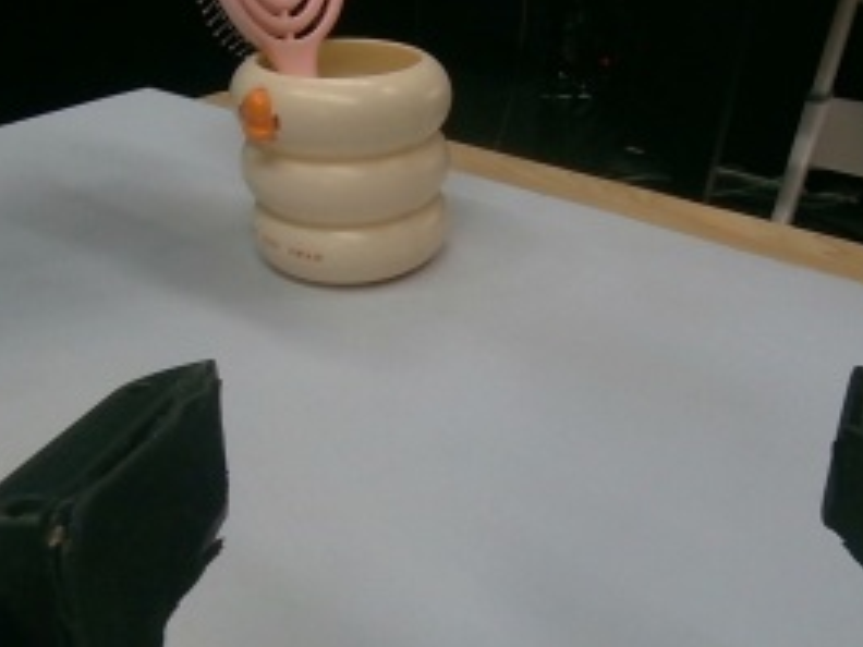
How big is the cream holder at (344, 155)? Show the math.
Actual size ≈ 12.5 cm
Edge pixels: (339, 40), (339, 282)
Size in pixels = 282 - 40 = 242 px
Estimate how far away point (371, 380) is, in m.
0.293
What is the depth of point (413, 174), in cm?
33.0
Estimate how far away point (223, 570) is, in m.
0.216
